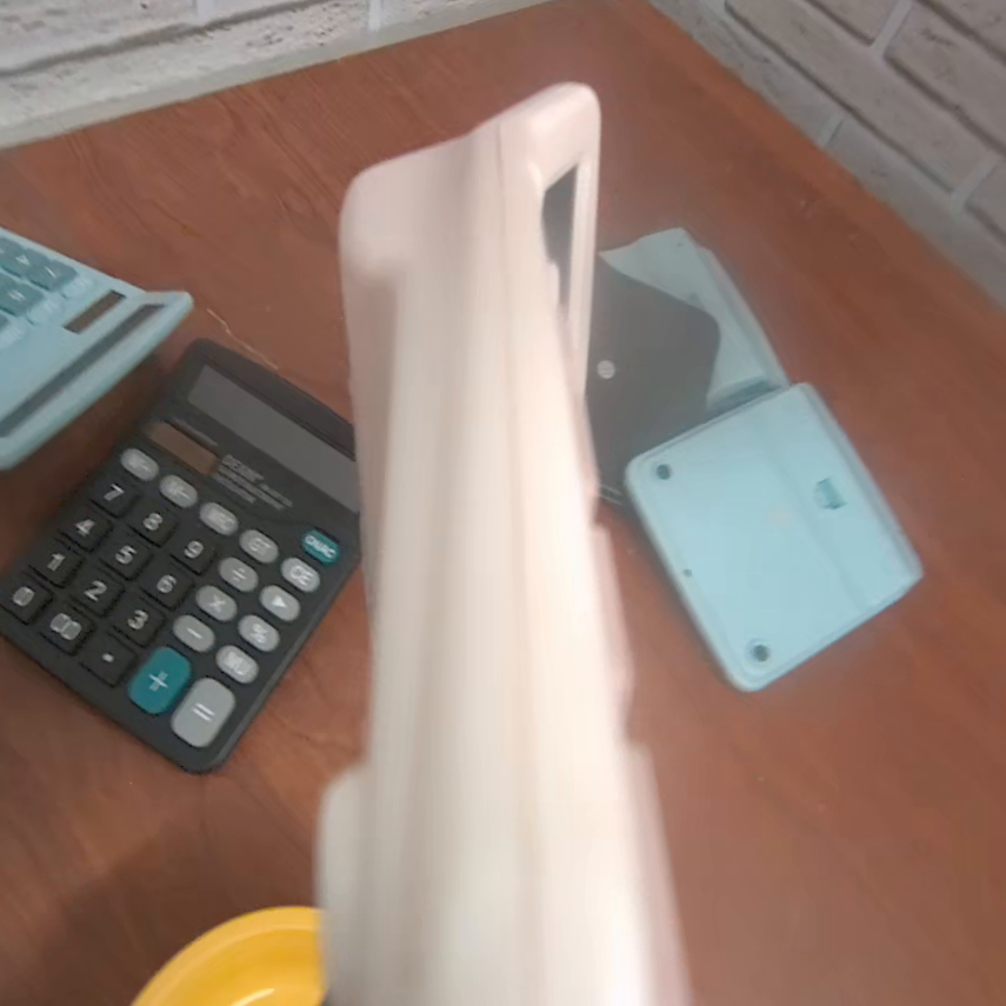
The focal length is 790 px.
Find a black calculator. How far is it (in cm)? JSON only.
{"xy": [173, 587], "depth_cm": 32.8}
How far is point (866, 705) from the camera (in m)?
0.39
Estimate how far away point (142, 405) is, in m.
0.39
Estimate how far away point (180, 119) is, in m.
0.51
